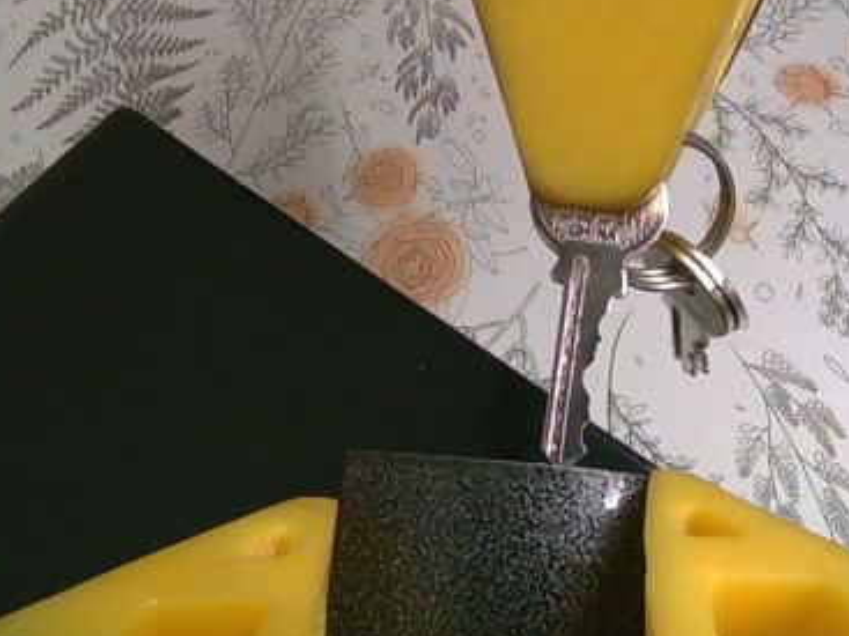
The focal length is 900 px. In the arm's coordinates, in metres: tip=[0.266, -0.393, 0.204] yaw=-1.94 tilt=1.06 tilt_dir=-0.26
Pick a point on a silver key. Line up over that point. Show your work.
Silver key: pixel (595, 243)
Spot straight below the gripper: (478, 534)
Error right in the picture: about 0.016 m
Error up in the picture: about 0.032 m
Picture right, in the arm's axes = (cos(yaw), sin(yaw)) = (cos(-1.94), sin(-1.94)) = (-0.361, -0.933)
Picture up, in the arm's axes = (-sin(yaw), cos(yaw)) = (0.933, -0.361)
Move = error right * picture right + error up * picture up = 0.016 * (-0.361, -0.933) + 0.032 * (0.933, -0.361) = (0.024, -0.026) m
Goal = tip + move = (0.266, -0.393) + (0.024, -0.026) = (0.290, -0.419) m
Distance to move = sqrt(0.024^2 + (-0.026)^2) = 0.035 m
Already lined up (within 0.02 m)? 0.035 >= 0.02, so no
